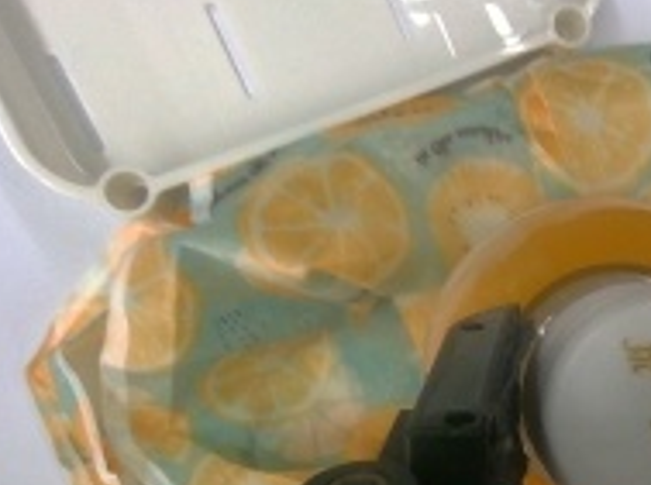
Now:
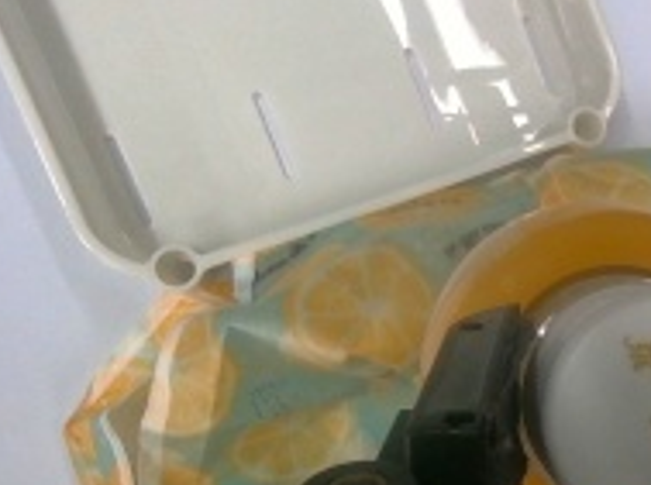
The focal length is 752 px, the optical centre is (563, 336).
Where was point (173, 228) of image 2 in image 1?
[124, 149]
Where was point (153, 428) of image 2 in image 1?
[113, 363]
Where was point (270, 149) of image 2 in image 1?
[228, 66]
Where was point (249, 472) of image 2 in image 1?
[226, 412]
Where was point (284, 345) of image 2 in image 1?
[242, 263]
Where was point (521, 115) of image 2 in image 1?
[498, 16]
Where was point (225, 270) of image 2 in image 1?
[181, 191]
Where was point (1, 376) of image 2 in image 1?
out of view
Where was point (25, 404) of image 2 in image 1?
out of view
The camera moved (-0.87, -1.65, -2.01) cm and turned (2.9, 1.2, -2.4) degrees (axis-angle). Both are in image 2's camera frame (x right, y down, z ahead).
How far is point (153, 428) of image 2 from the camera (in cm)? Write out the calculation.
Same point in image 1: (113, 363)
Lens distortion: small
Corrected for the turn = (113, 363) rotated by (-2.9, -1.2, 2.4) degrees = (89, 382)
Parallax in x = 89 - 153 = -64 px
Pixels from centre = 89 - 563 = -474 px
Depth = (focal length * move right - pixels from centre * move ahead) / parallax = (752 * (-0.87) - (-474) * (-2.01)) / (-64) = (-654.24 - 952.74) / (-64) = -1606.98 / (-64) = 25.1 cm
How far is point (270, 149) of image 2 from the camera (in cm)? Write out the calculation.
Same point in image 1: (228, 66)
Lens distortion: small
Corrected for the turn = (228, 66) rotated by (-2.9, -1.2, 2.4) degrees = (226, 92)
Parallax in y = 92 - 149 = -57 px
Pixels from centre = 92 - 336 = -244 px
Depth = (focal length * move down - pixels from centre * move ahead) / parallax = (752 * (-1.65) - (-244) * (-2.01)) / (-57) = (-1240.8 - 490.44) / (-57) = -1731.24 / (-57) = 30.4 cm
